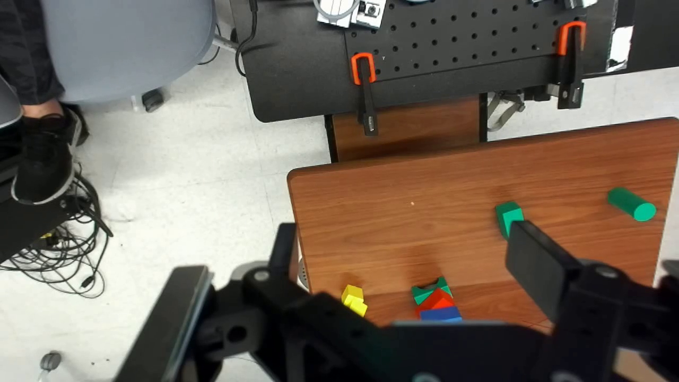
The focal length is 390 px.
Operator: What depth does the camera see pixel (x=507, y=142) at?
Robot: 0.61 metres.
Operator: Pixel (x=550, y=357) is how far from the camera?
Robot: 0.08 metres.
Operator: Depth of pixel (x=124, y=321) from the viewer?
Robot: 1.75 metres.
